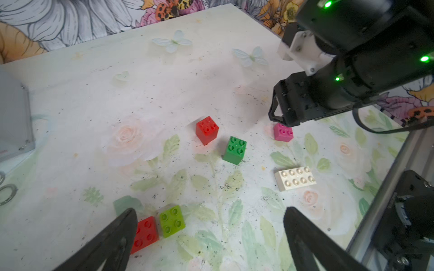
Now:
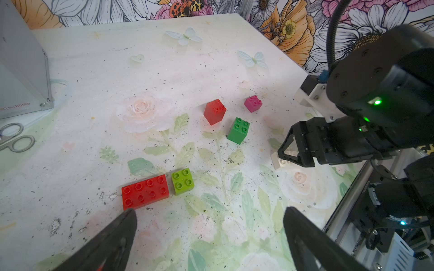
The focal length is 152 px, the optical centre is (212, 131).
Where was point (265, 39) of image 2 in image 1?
[264, 28]
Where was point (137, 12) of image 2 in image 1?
[121, 22]
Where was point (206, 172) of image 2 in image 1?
[200, 204]
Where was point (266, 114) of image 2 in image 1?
[267, 122]
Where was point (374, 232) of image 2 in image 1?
[404, 261]
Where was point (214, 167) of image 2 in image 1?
[209, 197]
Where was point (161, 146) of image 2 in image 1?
[149, 178]
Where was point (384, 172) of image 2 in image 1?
[414, 179]
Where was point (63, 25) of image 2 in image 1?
[45, 50]
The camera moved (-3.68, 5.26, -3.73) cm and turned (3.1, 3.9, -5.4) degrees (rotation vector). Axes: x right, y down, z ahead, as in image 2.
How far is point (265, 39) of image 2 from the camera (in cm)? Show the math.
In image 1: (264, 28)
Lens distortion: small, but non-square pixels can throw off triangulation
Depth ~ 62.2 cm
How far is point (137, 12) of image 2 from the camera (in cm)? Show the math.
In image 1: (121, 22)
Lens distortion: small, but non-square pixels can throw off triangulation
Depth ~ 50.2 cm
